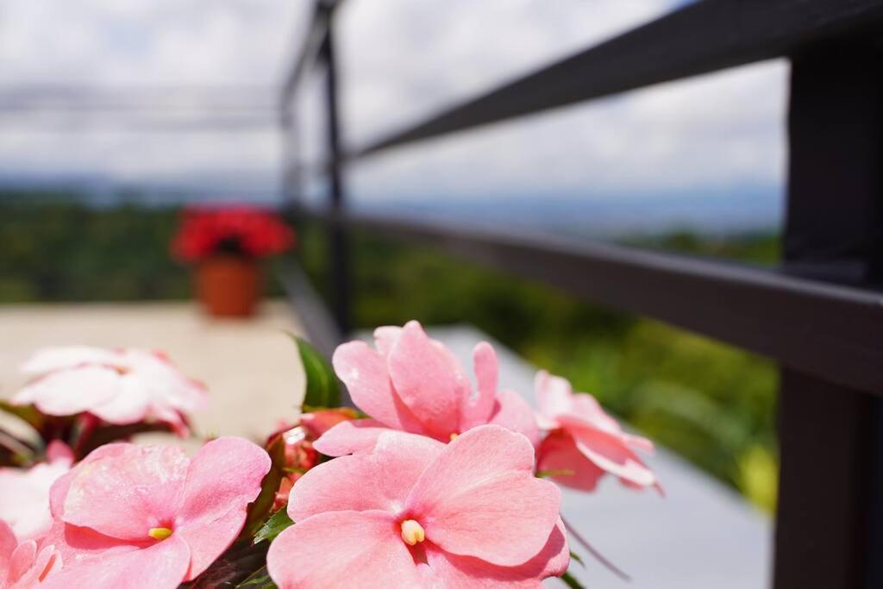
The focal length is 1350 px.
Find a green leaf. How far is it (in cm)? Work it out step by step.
Location: (267, 486)
Opposite edges: (251, 534), (284, 438)
Size in pixels = sqrt((284 - 251)**2 + (534 - 438)**2) = 102 px
Actual size ~ 2.6 cm
Depth = focal length * actual size / size in pixels = 1350 * 2.6 / 102 = 34.4 cm
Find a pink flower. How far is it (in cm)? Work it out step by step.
Location: (419, 392)
Opposite edges: (347, 387), (529, 406)
Size in pixels = sqrt((529 - 347)**2 + (406 - 387)**2) = 183 px
Actual size ~ 4.8 cm
Depth = focal length * actual size / size in pixels = 1350 * 4.8 / 183 = 35.4 cm
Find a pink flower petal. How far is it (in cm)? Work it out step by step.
Location: (486, 498)
Opposite edges: (425, 472), (552, 526)
Size in pixels = sqrt((552 - 425)**2 + (526 - 472)**2) = 138 px
Actual size ~ 3.5 cm
Depth = focal length * actual size / size in pixels = 1350 * 3.5 / 138 = 34.2 cm
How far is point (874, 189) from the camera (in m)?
0.375
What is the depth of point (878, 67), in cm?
37.4
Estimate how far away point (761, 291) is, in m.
0.378
